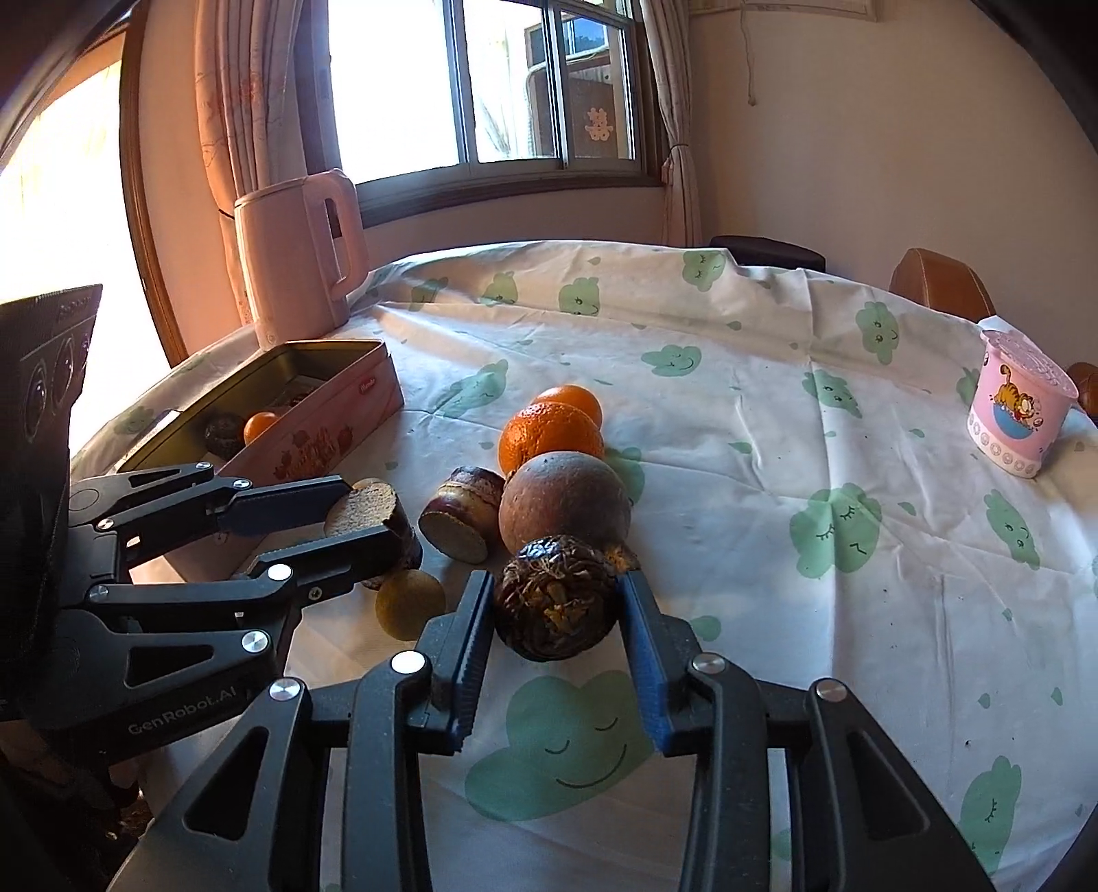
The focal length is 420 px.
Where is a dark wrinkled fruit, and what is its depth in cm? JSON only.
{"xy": [553, 597], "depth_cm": 9.8}
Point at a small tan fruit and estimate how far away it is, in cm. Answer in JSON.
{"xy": [410, 602], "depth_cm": 13.7}
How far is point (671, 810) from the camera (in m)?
0.090
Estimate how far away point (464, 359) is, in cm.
32.4
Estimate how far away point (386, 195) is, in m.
1.063
